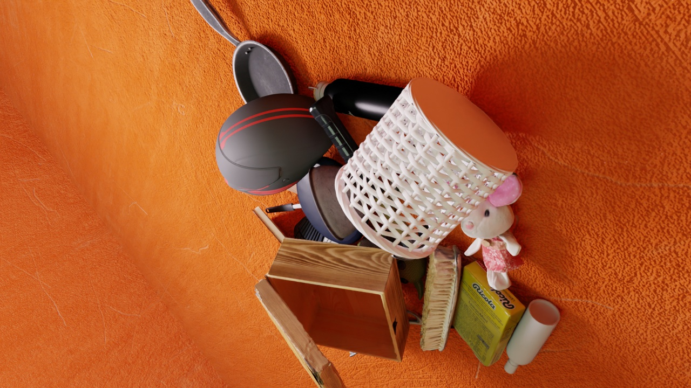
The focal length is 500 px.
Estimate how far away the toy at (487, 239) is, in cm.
78.7
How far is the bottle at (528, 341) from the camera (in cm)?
88.5
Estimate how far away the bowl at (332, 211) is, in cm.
89.8
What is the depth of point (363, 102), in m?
0.821
